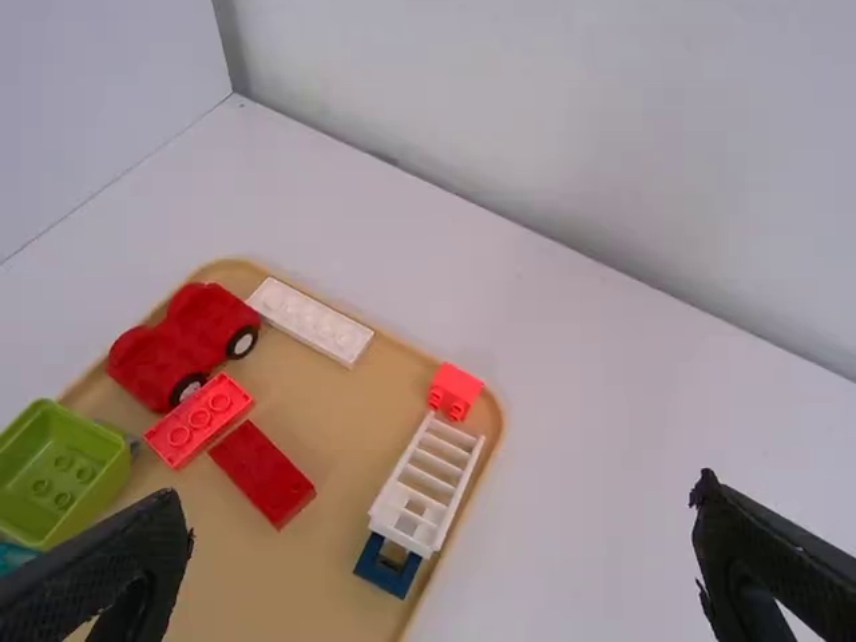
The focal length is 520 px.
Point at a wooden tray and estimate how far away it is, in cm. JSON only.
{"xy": [494, 416], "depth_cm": 37.8}
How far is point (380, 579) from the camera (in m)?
0.287
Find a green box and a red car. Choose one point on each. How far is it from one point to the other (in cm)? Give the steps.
Green box: pixel (58, 471), depth: about 30.7 cm
Red car: pixel (185, 343), depth: about 35.4 cm
Offset across the image: about 9.2 cm
Depth offset = 35.4 - 30.7 = 4.7 cm
Straight-line distance = sqrt(offset across the image^2 + depth offset^2) = sqrt(9.2^2 + 4.7^2) = 10.3 cm
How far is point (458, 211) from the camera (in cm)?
49.4
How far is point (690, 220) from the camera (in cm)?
43.4
